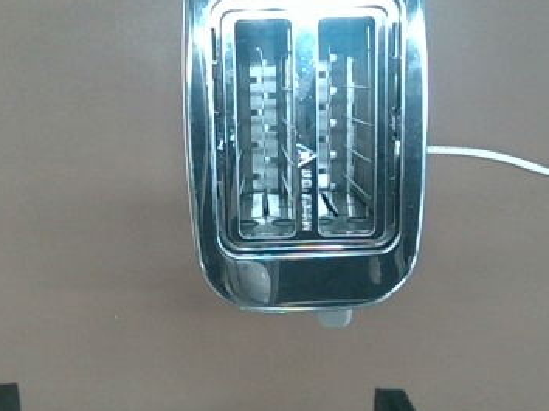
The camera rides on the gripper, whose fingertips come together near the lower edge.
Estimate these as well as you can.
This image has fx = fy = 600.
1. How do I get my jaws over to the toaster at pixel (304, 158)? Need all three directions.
right 53 mm, then up 49 mm, then forward 232 mm
